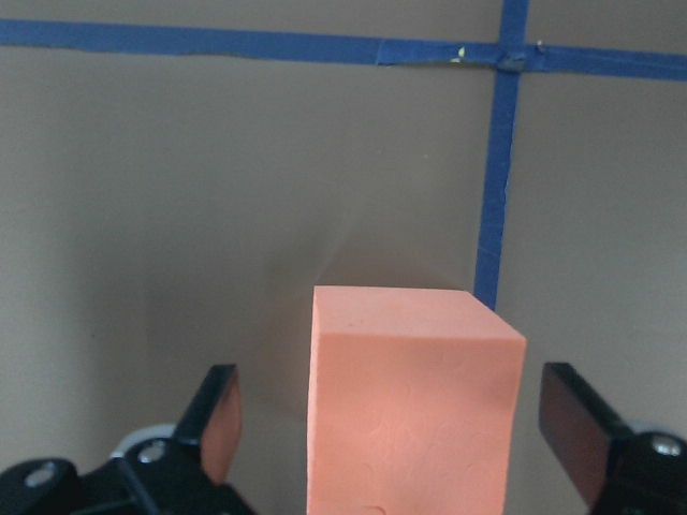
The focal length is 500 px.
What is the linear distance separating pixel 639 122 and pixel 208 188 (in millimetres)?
170

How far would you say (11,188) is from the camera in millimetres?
185

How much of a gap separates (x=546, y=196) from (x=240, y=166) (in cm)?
12.1

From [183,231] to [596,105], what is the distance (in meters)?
0.167

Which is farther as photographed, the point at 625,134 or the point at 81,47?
the point at 625,134

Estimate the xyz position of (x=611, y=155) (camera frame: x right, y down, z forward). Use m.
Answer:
(0.103, -0.040, 0.200)

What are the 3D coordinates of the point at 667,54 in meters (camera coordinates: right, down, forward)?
(0.122, -0.078, 0.194)

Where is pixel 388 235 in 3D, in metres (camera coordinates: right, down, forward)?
(0.014, -0.008, 0.199)

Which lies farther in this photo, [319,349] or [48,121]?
[48,121]

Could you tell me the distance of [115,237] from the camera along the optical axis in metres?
0.191

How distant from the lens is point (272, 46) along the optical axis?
0.183m

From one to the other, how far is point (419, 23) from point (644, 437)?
0.499 ft

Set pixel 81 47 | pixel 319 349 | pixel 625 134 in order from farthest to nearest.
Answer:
pixel 625 134 → pixel 81 47 → pixel 319 349

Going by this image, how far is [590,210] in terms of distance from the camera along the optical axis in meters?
0.203

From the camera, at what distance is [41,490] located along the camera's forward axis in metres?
0.088

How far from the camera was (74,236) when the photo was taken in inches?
7.47

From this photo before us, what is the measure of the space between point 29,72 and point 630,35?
22.3 cm

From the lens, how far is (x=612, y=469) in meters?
0.105

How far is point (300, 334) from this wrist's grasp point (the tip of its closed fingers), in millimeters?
55

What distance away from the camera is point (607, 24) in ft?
0.625

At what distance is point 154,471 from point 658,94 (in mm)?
215

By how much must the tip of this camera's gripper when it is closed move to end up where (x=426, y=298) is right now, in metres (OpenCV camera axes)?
(0.016, -0.023, 0.028)

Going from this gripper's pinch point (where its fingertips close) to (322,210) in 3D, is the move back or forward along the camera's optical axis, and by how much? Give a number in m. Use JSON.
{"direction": "forward", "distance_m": 0.036}

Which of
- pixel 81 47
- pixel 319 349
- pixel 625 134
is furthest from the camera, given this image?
pixel 625 134

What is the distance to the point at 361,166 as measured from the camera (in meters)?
0.193

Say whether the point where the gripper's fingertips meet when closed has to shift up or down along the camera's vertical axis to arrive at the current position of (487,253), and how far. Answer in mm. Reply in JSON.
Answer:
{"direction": "up", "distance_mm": 39}
